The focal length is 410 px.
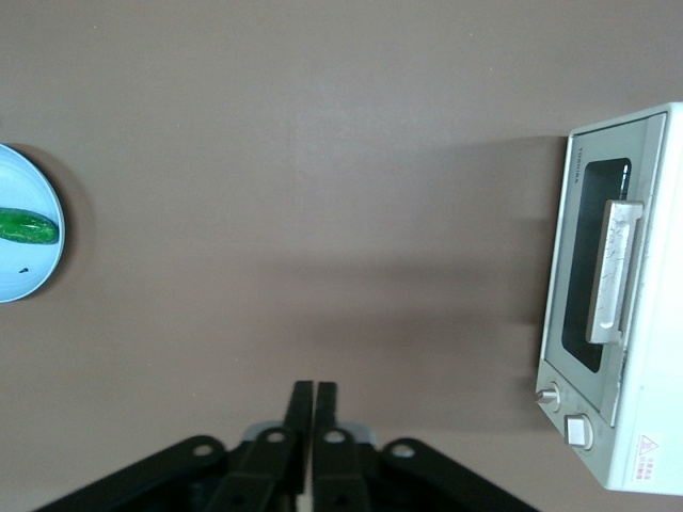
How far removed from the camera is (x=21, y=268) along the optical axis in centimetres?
58.7

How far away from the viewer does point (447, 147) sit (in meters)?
0.543

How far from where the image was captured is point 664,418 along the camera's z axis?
0.377 metres

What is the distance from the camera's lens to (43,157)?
562mm

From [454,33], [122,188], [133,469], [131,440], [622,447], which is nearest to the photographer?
[133,469]

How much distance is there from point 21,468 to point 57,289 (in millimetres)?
303

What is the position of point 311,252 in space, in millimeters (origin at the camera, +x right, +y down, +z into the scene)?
(-49, -6, 570)

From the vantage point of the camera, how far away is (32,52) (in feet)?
1.771

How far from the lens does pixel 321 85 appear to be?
0.535 m

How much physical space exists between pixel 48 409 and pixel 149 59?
1.770 feet

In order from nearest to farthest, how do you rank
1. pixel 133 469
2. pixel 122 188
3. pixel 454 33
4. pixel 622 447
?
pixel 133 469
pixel 622 447
pixel 454 33
pixel 122 188

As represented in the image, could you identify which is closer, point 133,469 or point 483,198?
point 133,469

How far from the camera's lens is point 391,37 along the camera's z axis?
20.59 inches

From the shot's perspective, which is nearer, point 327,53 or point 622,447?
point 622,447

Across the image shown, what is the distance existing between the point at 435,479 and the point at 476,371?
54.0 cm

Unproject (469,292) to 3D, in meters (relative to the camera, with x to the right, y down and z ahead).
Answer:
(0.171, 0.050, 0.572)

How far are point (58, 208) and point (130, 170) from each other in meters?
0.110

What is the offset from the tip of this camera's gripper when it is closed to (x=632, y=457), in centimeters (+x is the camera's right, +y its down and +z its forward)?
(27.9, 13.5, 22.8)

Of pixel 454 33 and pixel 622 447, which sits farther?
pixel 454 33

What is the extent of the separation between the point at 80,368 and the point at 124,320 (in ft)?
0.350

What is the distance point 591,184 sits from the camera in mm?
459

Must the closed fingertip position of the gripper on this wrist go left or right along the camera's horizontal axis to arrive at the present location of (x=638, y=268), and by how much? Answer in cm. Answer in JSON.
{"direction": "right", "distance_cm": 27.1}

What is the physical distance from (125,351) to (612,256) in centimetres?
63.0

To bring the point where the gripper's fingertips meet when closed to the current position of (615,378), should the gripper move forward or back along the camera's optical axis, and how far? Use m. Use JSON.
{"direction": "forward", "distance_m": 0.233}

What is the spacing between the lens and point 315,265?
1.880ft

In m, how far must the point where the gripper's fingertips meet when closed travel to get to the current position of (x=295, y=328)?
0.441

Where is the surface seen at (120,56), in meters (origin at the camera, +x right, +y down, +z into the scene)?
(-0.298, -0.265, 0.537)
